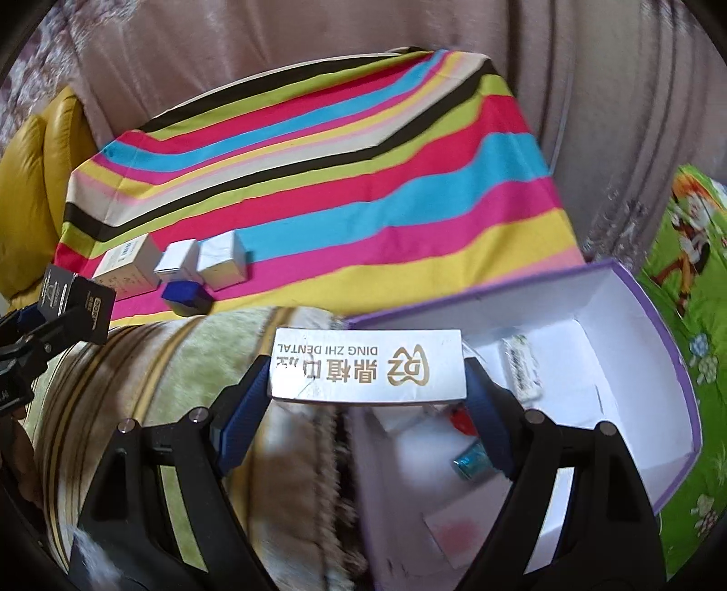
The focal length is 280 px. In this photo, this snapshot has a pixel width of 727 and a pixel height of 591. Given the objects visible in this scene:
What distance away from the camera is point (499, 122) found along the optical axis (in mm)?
262

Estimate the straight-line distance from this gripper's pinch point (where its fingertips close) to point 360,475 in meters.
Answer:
0.077

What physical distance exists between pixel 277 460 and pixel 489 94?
0.412 metres

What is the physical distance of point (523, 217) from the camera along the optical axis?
0.236 metres

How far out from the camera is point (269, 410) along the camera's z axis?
122 mm

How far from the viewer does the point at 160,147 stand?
1.663 ft

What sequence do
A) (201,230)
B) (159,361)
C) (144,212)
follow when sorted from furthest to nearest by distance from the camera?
(144,212) > (201,230) > (159,361)

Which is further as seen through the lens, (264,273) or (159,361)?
(264,273)

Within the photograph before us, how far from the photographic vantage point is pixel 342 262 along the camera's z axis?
0.805 feet

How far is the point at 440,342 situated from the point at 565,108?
68.7cm

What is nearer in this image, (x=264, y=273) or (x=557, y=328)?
(x=264, y=273)

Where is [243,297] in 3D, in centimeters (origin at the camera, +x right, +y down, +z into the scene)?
(-11.5, 1.3, 23.9)

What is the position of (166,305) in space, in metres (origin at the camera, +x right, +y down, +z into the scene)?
(-0.219, 0.024, 0.243)

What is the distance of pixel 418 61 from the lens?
472mm

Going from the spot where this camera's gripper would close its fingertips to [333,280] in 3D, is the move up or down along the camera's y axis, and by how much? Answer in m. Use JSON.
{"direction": "up", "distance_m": 0.038}

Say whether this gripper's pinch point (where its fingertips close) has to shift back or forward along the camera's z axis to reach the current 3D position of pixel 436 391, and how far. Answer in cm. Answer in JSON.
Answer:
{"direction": "back", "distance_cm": 3.2}

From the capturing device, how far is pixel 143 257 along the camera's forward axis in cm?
24.1

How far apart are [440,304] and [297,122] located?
52.6cm

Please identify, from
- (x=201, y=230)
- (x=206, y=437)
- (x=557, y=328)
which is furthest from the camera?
(x=201, y=230)

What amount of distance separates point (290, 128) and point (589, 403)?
670mm

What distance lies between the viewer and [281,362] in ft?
0.337

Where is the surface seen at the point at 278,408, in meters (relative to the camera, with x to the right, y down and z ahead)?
(-0.046, 0.064, 0.126)

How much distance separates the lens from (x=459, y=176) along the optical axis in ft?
0.929

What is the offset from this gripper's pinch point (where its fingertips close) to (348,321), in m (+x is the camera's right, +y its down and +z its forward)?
(-0.016, -0.008, 0.073)

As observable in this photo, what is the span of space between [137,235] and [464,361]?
1.689 ft

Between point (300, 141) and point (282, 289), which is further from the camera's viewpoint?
point (300, 141)

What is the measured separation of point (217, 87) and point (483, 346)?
2.576 ft
